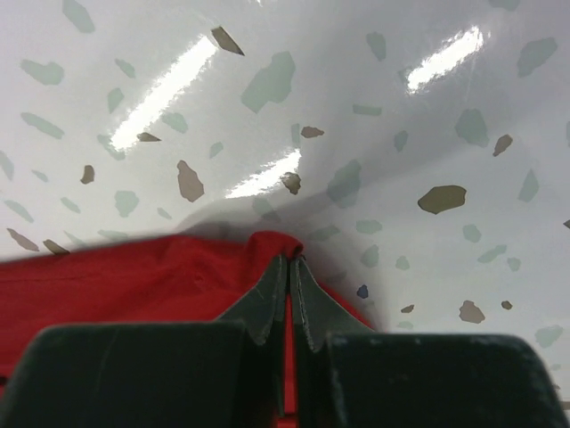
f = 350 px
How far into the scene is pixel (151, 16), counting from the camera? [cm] About 12 centimetres from the camera.
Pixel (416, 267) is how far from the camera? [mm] Depth: 174 millimetres.
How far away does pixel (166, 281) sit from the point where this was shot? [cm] The camera is 18 centimetres from pixel (166, 281).
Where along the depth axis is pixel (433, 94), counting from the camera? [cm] It's roughly 12 centimetres from the lens.
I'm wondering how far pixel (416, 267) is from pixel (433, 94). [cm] About 9 centimetres apart.
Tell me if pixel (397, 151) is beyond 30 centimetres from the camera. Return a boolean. false
